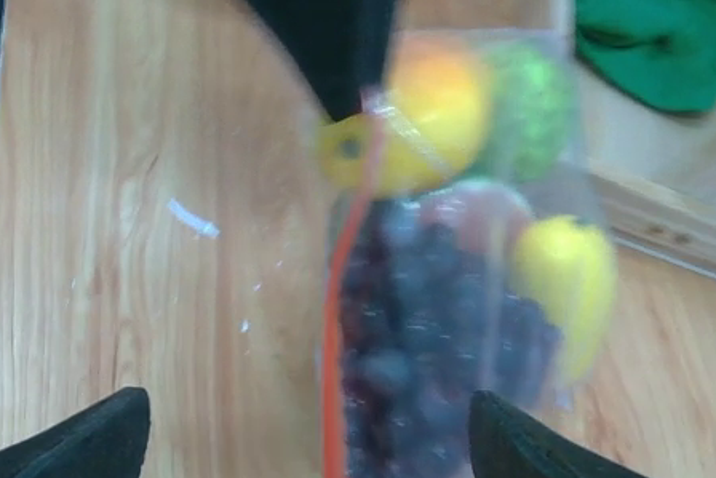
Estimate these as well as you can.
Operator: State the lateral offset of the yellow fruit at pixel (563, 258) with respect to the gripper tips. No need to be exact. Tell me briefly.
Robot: Looks like 12 centimetres to the right.
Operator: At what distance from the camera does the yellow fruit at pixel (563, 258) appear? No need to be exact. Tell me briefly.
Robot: About 30 centimetres.
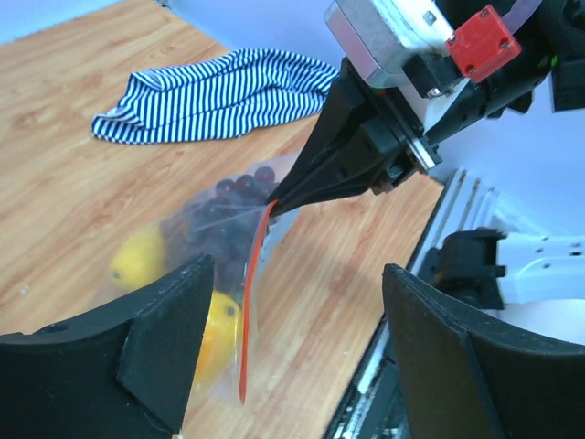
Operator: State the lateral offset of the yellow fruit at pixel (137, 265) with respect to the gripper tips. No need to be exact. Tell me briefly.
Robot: Looks like 15 centimetres to the left.
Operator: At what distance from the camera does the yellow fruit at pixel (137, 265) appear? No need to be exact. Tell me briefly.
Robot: About 33 centimetres.
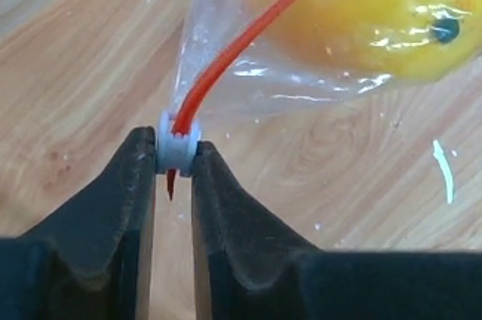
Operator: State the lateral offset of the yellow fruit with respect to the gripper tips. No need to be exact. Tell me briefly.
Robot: Looks like 6 centimetres to the right.
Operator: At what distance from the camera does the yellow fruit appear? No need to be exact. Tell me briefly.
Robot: About 15 centimetres.
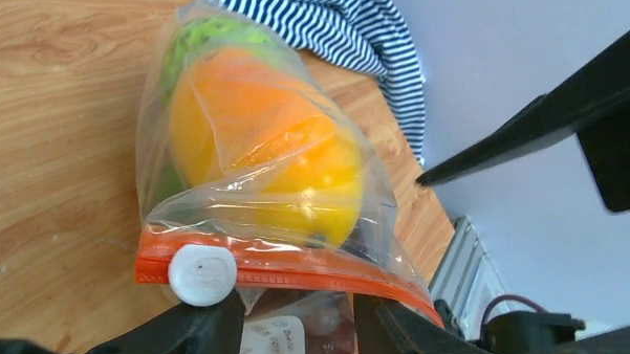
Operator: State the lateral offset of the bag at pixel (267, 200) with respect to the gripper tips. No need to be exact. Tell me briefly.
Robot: Looks like 1 centimetre to the left.
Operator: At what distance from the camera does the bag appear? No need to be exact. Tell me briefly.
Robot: About 13 centimetres.
